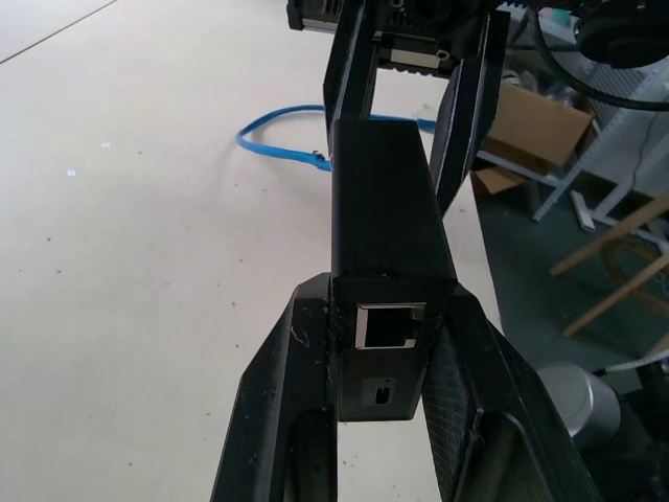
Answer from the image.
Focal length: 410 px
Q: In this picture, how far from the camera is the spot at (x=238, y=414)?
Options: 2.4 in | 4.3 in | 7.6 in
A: 2.4 in
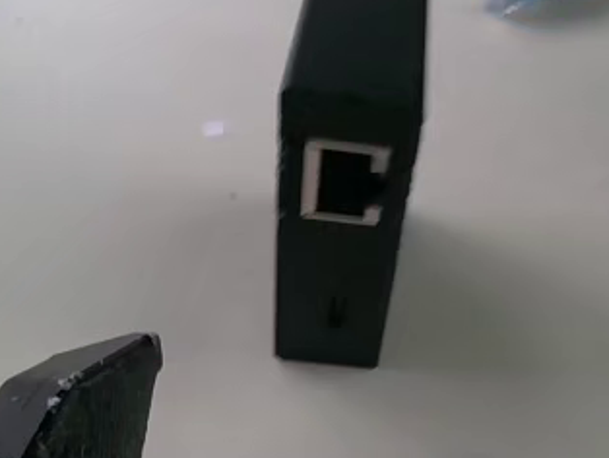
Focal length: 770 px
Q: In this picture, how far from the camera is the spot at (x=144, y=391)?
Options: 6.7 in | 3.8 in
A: 3.8 in
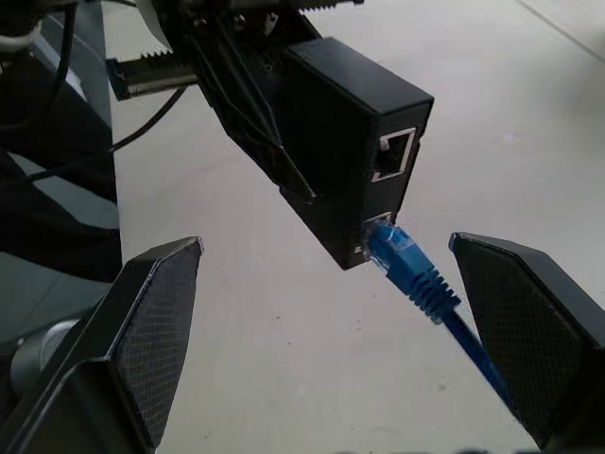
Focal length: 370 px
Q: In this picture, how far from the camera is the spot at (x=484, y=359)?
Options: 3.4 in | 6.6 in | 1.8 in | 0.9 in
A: 3.4 in
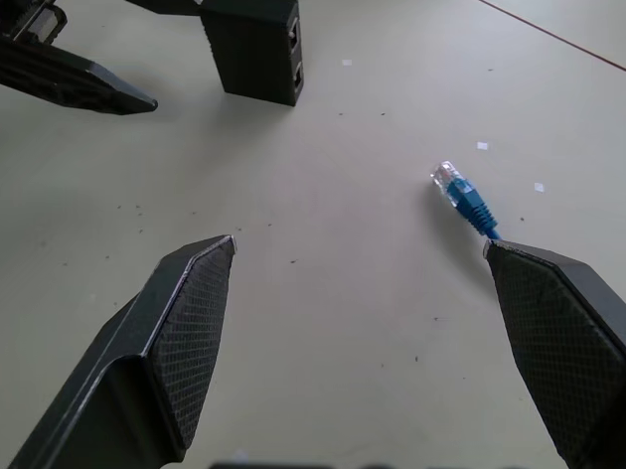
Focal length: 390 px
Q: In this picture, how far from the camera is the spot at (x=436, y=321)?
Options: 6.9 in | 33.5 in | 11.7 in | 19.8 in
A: 6.9 in
